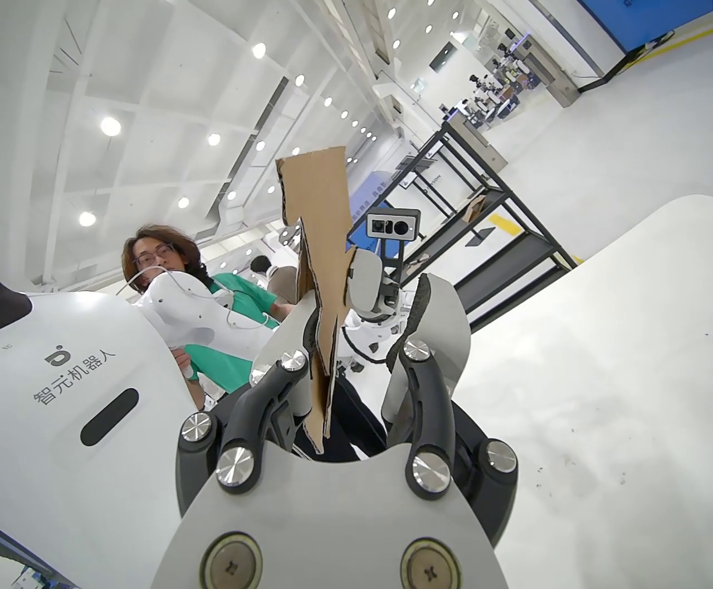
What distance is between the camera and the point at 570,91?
2.84m

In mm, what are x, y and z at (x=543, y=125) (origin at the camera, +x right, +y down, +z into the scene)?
(2694, -2220, 3191)

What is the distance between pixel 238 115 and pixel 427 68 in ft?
11.94

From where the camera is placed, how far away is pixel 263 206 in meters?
5.83

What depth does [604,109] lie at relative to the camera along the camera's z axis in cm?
223.2

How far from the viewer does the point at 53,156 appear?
8.417 feet

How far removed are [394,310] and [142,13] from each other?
3.94 meters

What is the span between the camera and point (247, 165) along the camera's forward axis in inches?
191.19

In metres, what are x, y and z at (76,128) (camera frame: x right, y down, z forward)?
(-2.670, -1.744, 2.604)

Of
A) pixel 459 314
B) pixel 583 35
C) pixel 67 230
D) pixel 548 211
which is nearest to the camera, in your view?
pixel 459 314

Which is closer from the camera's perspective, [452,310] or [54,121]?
[452,310]

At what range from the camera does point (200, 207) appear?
4.80 metres

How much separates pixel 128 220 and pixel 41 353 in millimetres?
4708

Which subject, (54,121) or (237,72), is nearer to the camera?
(54,121)

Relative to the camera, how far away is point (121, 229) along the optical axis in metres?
3.87

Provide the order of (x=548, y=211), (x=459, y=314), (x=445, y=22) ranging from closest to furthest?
1. (x=459, y=314)
2. (x=548, y=211)
3. (x=445, y=22)

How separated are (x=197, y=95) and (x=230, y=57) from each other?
0.67m

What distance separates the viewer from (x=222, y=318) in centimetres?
52.8

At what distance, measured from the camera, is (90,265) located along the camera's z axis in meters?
3.83

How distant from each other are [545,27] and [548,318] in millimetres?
4145

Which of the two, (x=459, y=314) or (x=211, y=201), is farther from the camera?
(x=211, y=201)

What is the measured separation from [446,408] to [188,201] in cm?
538.8

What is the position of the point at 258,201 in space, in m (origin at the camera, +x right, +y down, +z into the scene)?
(-1.707, -1.999, 5.707)
